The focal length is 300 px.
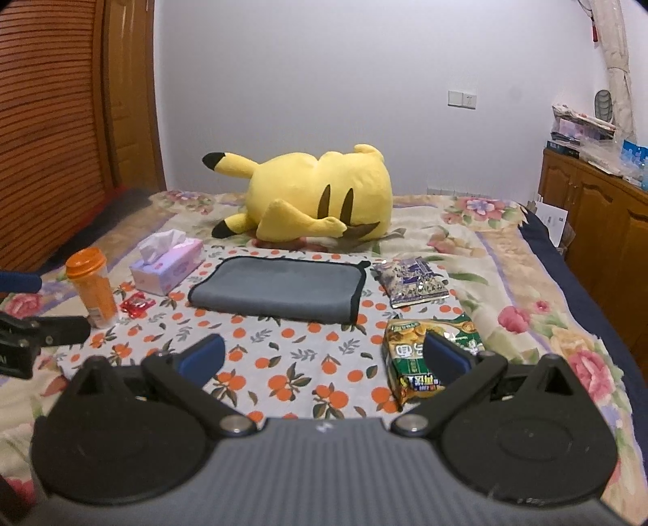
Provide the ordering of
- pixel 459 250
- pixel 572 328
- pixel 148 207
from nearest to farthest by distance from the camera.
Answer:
1. pixel 572 328
2. pixel 459 250
3. pixel 148 207

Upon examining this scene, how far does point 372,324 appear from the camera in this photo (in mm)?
468

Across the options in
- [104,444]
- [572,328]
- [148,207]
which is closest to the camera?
[104,444]

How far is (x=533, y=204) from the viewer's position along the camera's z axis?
56.19 inches

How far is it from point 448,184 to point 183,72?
186.9 centimetres

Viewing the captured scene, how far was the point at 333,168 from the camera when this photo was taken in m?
0.719

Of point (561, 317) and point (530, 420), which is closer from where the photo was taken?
point (530, 420)

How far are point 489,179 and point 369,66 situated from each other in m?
0.971

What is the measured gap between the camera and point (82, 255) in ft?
1.269

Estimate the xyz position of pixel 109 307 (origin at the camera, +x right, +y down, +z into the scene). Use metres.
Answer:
(-0.383, 0.073, 0.430)

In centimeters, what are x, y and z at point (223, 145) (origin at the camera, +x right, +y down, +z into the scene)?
(-65.8, -77.9, 175.5)

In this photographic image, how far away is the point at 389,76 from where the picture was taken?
140.9cm

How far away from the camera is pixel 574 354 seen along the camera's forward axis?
1.251 ft

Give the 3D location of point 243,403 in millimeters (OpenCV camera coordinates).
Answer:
(-101, 169, 332)

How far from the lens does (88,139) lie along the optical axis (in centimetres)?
72.9

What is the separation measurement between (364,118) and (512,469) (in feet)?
5.797

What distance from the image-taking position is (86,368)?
0.065 meters

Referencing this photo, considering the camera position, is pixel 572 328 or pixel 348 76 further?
pixel 348 76

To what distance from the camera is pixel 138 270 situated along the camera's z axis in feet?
1.683

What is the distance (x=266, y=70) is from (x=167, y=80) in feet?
2.468

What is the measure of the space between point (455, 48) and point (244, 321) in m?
1.760

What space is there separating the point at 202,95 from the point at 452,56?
1.552m

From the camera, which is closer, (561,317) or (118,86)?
(561,317)
